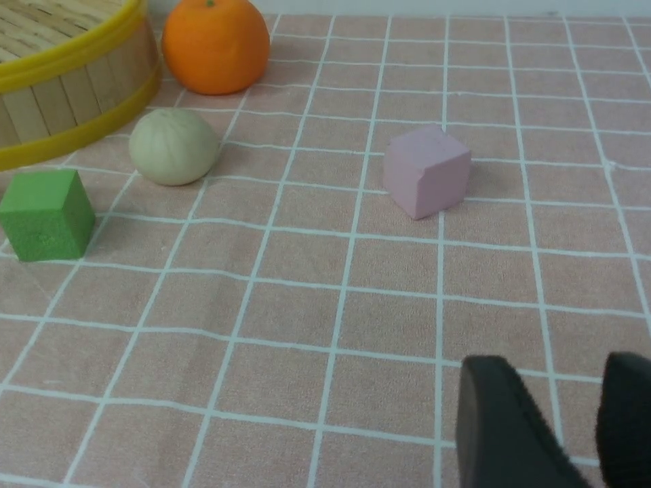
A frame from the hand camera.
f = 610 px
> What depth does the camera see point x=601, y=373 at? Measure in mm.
~278 millimeters
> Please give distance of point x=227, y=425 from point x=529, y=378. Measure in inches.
~5 inches
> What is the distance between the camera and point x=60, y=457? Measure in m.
~0.25 meters
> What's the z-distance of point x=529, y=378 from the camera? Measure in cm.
~28 centimeters
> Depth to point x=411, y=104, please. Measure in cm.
~45 centimeters
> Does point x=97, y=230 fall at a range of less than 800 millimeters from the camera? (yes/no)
Yes
